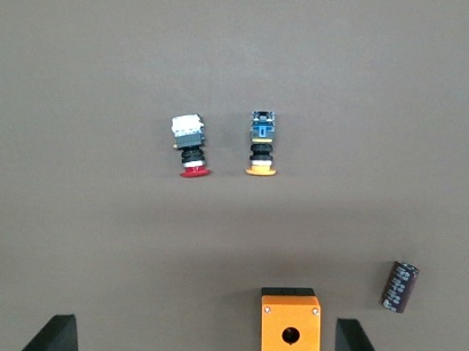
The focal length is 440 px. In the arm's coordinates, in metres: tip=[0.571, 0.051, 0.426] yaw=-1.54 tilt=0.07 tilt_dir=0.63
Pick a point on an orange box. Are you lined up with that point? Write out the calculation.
Orange box: pixel (291, 310)
Spot straight below the gripper: (242, 195)
Offset right in the image ≈ 0.061 m
Offset up in the image ≈ -0.136 m
Image right, in the arm's axes = (cos(yaw), sin(yaw)) = (cos(-1.54), sin(-1.54)) = (0.031, -1.000)
Image up, in the arm's axes = (-sin(yaw), cos(yaw)) = (1.000, 0.031)
Move = offset right × image right + offset up × image up = 0.061 × (0.031, -1.000) + (-0.136) × (1.000, 0.031) = (-0.134, -0.065) m
New position = tip + move = (0.571, 0.051) + (-0.134, -0.065) = (0.437, -0.014) m
Distance to move = √((-0.134)² + (-0.065)²) = 0.149 m
Lined up (within 0.02 m)? 0.149 ≥ 0.02, so no
